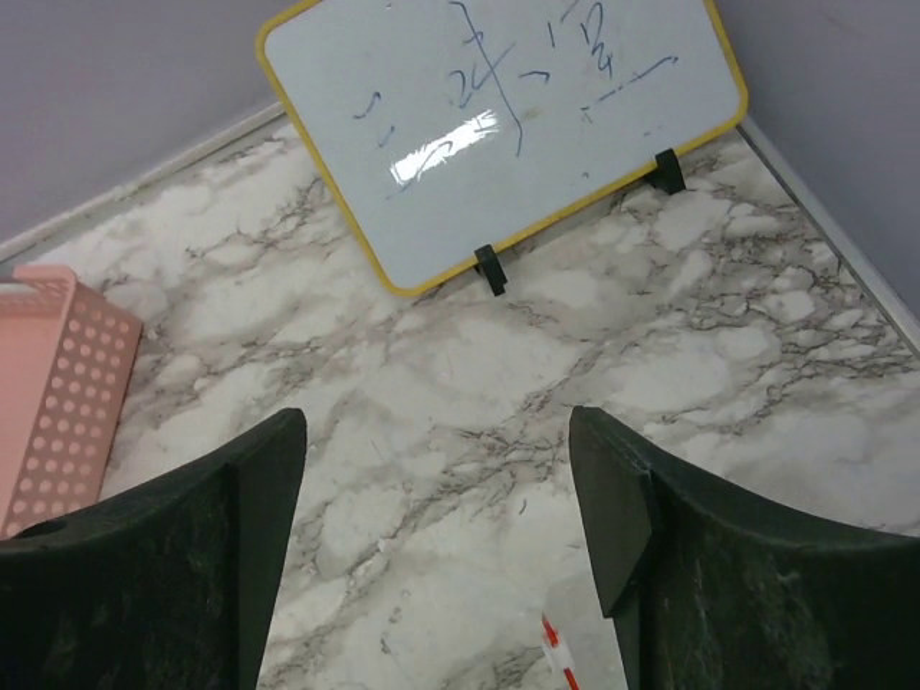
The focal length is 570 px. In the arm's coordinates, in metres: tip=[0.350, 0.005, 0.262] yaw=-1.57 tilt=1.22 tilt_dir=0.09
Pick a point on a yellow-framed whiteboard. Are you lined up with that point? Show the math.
Yellow-framed whiteboard: at (505, 131)
Where the gripper would land if lowered vertically: (531, 491)
Offset right in the image ≈ 0.001 m
Offset up in the image ≈ 0.241 m
Image right, in the arm's axes = (cos(yaw), sin(yaw)) = (cos(-1.57), sin(-1.57)) = (0.001, -1.000)
Image up, in the arm's axes = (-sin(yaw), cos(yaw)) = (1.000, 0.001)
Move = offset right × image right + offset up × image up = 0.001 × (0.001, -1.000) + 0.241 × (1.000, 0.001) = (0.241, -0.001) m
Target = tip + move = (0.350, 0.005) + (0.241, -0.001) = (0.591, 0.004) m
Distance to move = √(0.241² + (-0.001)²) = 0.241 m
Lined up (within 0.02 m)? 0.241 ≥ 0.02, so no
